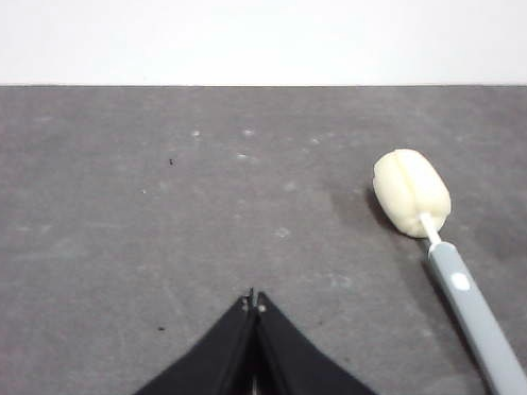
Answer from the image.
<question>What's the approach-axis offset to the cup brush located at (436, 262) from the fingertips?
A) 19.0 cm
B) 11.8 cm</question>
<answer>A</answer>
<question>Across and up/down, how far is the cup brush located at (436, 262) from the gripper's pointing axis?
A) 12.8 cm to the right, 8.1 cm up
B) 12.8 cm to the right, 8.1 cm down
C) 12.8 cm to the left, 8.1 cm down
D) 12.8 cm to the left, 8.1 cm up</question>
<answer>B</answer>
